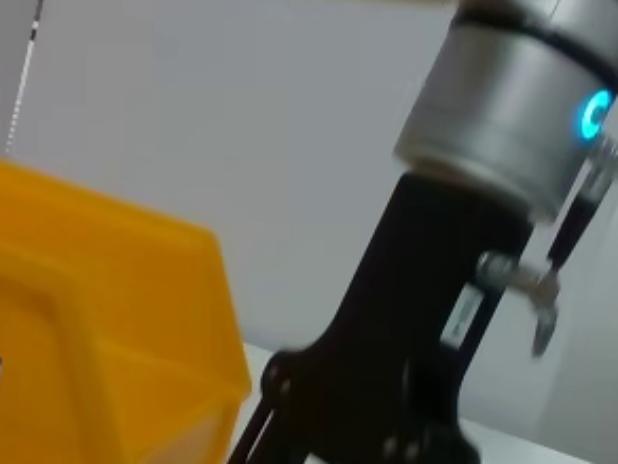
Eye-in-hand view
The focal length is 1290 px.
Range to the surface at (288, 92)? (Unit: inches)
32.5
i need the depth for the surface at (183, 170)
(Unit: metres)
0.848
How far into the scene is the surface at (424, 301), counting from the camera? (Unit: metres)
0.377
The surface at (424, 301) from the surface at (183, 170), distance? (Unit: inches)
19.2
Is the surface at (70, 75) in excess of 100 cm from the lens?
No.
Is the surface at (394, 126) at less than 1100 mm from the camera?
Yes.
